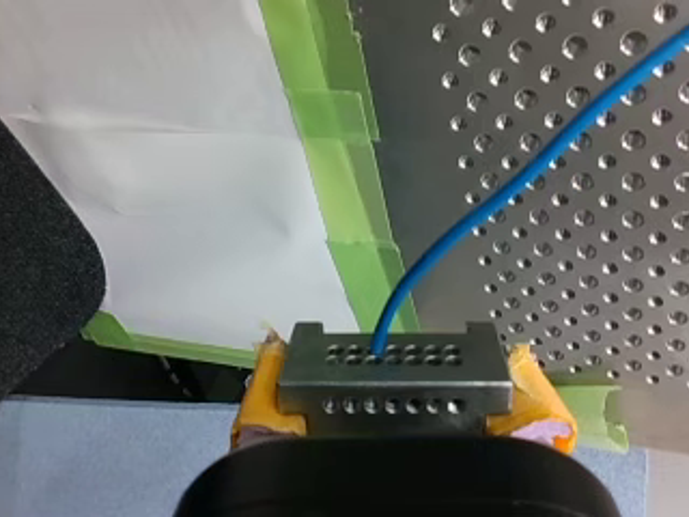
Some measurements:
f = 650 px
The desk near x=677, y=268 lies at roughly 28.6cm from the camera.
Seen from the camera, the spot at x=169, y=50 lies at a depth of 32.8cm.
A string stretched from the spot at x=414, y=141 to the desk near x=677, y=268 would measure 13.2cm.
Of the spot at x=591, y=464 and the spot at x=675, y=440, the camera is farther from the spot at x=591, y=464.
